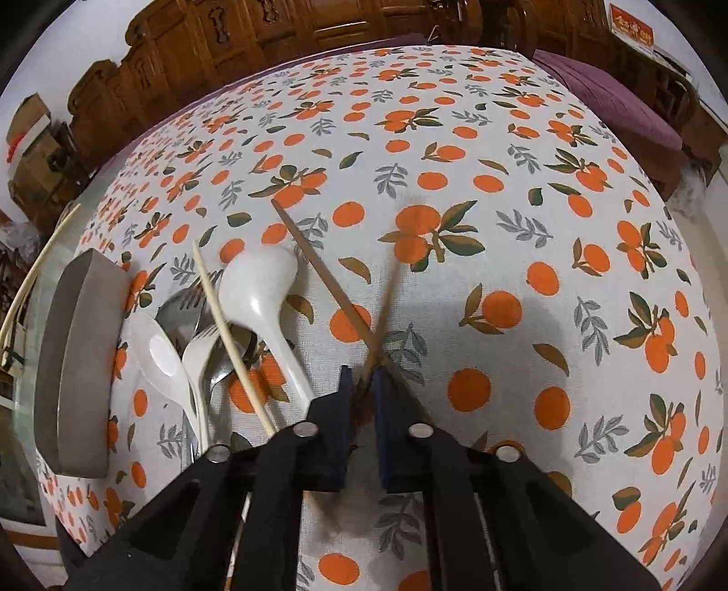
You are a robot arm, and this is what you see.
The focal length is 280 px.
Q: Which is further into the scene, the brown chopstick at (391, 291) or point (368, 500)?
A: point (368, 500)
B: the brown chopstick at (391, 291)
A: B
Q: Which is further into the scene, point (427, 133) or point (328, 264)?
A: point (427, 133)
B: point (328, 264)
A: A
Q: Which is further into the scene, the orange-print tablecloth at (500, 191) or point (185, 260)?
A: point (185, 260)
B: the orange-print tablecloth at (500, 191)
A: A
Q: Which is further into the scene, point (414, 217) or point (422, 353)?
A: point (414, 217)
B: point (422, 353)
A: A
